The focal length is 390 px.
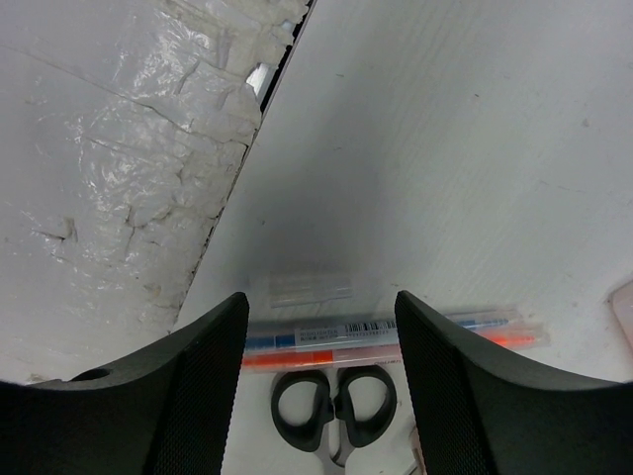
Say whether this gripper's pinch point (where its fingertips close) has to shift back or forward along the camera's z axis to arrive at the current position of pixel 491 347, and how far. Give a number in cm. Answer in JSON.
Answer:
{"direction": "back", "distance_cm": 6.0}

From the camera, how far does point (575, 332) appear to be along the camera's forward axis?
0.599 ft

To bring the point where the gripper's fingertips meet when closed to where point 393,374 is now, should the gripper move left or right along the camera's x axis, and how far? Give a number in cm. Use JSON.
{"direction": "right", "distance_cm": 3.4}

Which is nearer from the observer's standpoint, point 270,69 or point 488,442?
point 488,442

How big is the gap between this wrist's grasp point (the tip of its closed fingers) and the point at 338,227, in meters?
0.03

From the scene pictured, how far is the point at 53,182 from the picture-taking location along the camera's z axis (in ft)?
0.42

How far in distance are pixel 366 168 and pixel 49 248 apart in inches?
4.61

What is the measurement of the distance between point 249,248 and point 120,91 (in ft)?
0.22

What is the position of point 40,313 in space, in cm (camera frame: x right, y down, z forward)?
(-10.9, 2.7, 14.7)

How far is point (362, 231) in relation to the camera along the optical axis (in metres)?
0.15

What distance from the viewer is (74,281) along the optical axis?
143 millimetres

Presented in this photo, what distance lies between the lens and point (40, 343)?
6.01 inches

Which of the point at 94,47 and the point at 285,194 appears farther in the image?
the point at 285,194

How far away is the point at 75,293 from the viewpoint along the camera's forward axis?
145 mm

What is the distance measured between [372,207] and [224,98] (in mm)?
65

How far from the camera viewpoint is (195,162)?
13.1 centimetres

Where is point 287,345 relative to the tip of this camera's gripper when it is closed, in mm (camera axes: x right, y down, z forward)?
(-14, 25, 13)

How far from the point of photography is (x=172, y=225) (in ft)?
0.45

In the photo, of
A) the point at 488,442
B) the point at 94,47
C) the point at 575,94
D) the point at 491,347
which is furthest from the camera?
the point at 575,94

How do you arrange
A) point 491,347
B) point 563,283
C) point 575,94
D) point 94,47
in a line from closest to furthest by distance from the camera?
point 491,347
point 94,47
point 575,94
point 563,283

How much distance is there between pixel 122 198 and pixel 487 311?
0.505ft

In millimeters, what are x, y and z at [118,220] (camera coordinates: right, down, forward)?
(-72, -8, 135)

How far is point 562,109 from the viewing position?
139 millimetres

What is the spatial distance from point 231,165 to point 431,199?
0.246ft

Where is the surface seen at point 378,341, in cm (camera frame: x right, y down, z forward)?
(2.3, 4.2, 16.6)

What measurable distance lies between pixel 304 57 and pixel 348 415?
0.509 feet

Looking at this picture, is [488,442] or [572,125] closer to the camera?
[488,442]
